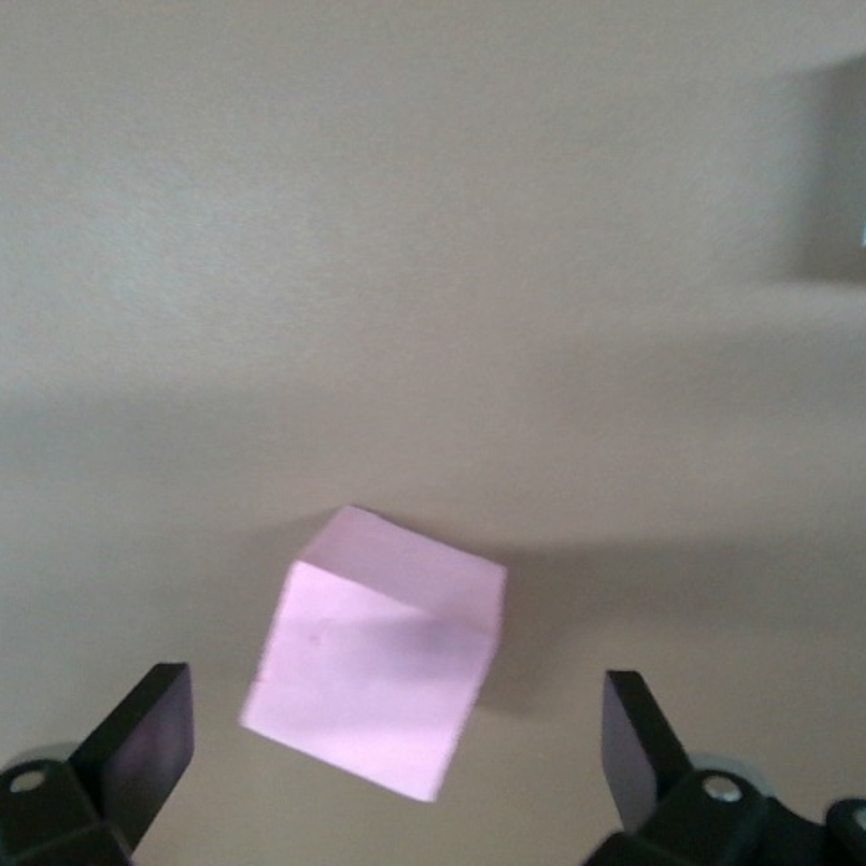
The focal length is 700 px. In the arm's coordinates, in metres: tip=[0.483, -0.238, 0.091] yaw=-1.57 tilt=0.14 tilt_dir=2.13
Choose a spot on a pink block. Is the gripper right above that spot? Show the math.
Pink block: pixel (379, 672)
Spot straight below the gripper: (421, 636)
Error right in the picture ~ -0.013 m
Error up in the picture ~ -0.011 m
Picture right, in the arm's axes = (cos(yaw), sin(yaw)) = (cos(-1.57), sin(-1.57)) = (0.001, -1.000)
Picture up, in the arm's axes = (-sin(yaw), cos(yaw)) = (1.000, 0.001)
Move = error right * picture right + error up * picture up = -0.013 * (0.001, -1.000) + (-0.011) * (1.000, 0.001) = (-0.011, 0.013) m
Target = tip + move = (0.483, -0.238) + (-0.011, 0.013) = (0.472, -0.225) m
Distance to move = sqrt((-0.011)**2 + 0.013**2) = 0.017 m
Lined up (within 0.02 m)? 0.017 < 0.02, so yes
